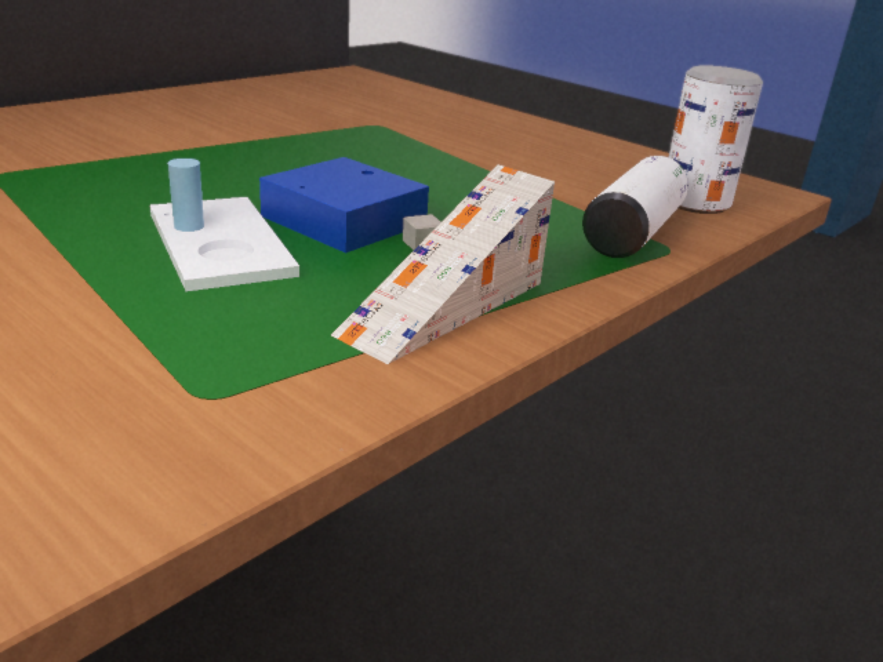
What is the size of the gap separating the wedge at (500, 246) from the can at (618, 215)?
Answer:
about 76 millimetres
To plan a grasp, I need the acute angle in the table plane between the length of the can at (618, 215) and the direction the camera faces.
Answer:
about 26 degrees
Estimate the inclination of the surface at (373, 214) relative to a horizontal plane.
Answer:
about 90 degrees
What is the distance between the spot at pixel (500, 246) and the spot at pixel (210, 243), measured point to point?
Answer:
about 217 millimetres
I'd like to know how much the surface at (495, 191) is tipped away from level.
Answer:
about 25 degrees
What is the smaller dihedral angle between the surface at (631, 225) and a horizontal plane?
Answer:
about 90 degrees
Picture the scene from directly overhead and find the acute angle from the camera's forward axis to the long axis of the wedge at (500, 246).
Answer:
about 37 degrees
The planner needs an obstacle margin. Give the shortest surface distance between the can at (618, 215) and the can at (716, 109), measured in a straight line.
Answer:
about 21 millimetres
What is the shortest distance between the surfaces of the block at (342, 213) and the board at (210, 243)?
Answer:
about 5 millimetres
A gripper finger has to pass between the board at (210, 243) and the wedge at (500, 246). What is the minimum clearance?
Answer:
about 76 millimetres
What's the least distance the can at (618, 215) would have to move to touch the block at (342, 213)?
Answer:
about 127 millimetres
